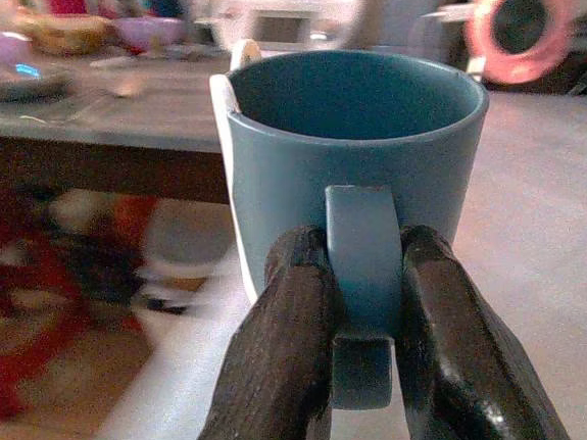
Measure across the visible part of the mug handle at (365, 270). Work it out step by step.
Actual size: about 4.9 cm
Edge pixels: (362, 187), (370, 407)
Size in the image = sqrt((370 - 362)^2 + (407 - 187)^2) = 220 px
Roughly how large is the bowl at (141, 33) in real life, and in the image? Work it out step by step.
Actual size: about 13.2 cm
Edge pixels: (119, 35), (182, 32)
Size in the image = sqrt((182 - 119)^2 + (35 - 32)^2) = 63 px
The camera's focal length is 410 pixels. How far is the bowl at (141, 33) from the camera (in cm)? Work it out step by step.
Depth = focal length * actual size / size in the image = 410 * 13.2 / 63 = 85.9 cm
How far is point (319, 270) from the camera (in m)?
0.073
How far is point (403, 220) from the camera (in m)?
0.101
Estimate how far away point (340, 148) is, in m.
0.087
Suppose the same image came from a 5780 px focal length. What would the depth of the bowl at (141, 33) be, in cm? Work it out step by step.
Depth = focal length * actual size / size in the image = 5780 * 13.2 / 63 = 1211.0 cm
